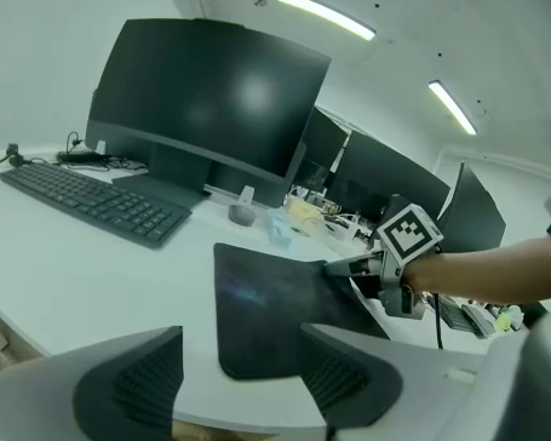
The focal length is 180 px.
Does the spot at pixel (287, 402) lie beyond 2.4 inches of the camera?
1: No 2: Yes
-> 2
Does the spot at pixel (356, 86) lie beyond 70 inches of the camera?
1: Yes 2: No
-> 1
Does the spot at pixel (384, 112) lie beyond 300 inches of the camera?
1: Yes 2: No
-> 2
Does the spot at pixel (262, 370) lie beyond 2.2 inches of the camera?
1: Yes 2: No
-> 1
